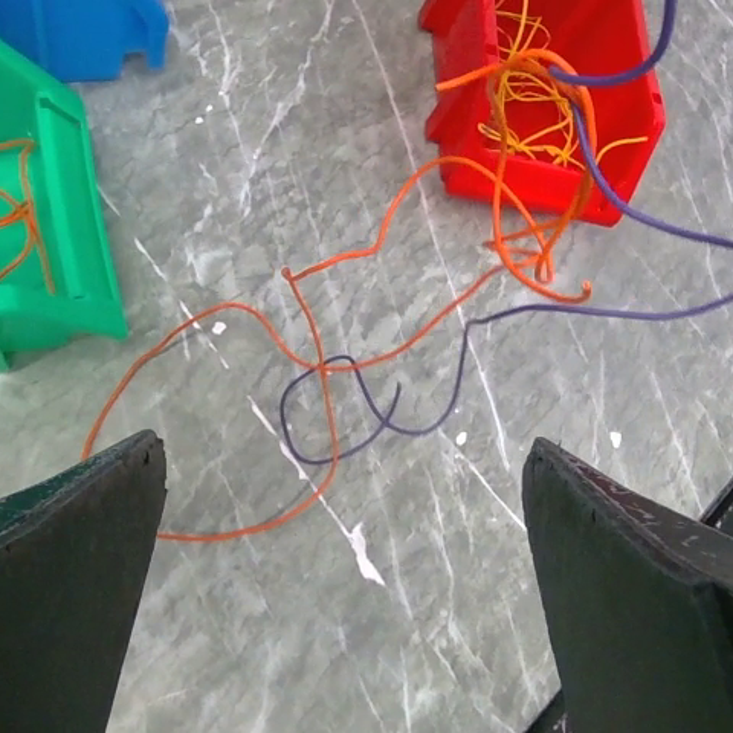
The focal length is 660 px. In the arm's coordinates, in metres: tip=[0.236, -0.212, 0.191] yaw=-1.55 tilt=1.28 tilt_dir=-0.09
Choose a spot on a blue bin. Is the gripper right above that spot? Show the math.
Blue bin: at (74, 34)
Where the gripper would land: (220, 537)
Gap right in the image: about -0.097 m
Gap up in the image: about 0.220 m
Image right, in the arm's axes = (cos(yaw), sin(yaw)) = (cos(-1.55), sin(-1.55)) = (0.021, -1.000)
Image up, in the arm's axes = (-sin(yaw), cos(yaw)) = (1.000, 0.021)
Move = gap right * image right + gap up * image up = -0.097 * (0.021, -1.000) + 0.220 * (1.000, 0.021) = (0.218, 0.102) m
Goal = tip + move = (0.236, -0.212) + (0.218, 0.102) = (0.454, -0.110) m
Length of the move = sqrt(0.218^2 + 0.102^2) = 0.241 m
Lined up (within 0.02 m)? 0.241 >= 0.02, so no
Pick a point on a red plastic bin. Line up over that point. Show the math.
Red plastic bin: at (545, 184)
Where the gripper would land: (220, 537)
Gap right in the image: about 0.162 m
Gap up in the image: about 0.207 m
Image right, in the arm's axes = (cos(yaw), sin(yaw)) = (cos(-1.55), sin(-1.55)) = (0.021, -1.000)
Image up, in the arm's axes = (-sin(yaw), cos(yaw)) = (1.000, 0.021)
Move = gap right * image right + gap up * image up = 0.162 * (0.021, -1.000) + 0.207 * (1.000, 0.021) = (0.210, -0.158) m
Goal = tip + move = (0.236, -0.212) + (0.210, -0.158) = (0.446, -0.370) m
Length of the move = sqrt(0.210^2 + (-0.158)^2) = 0.263 m
Already lined up (within 0.02 m)? 0.263 >= 0.02, so no
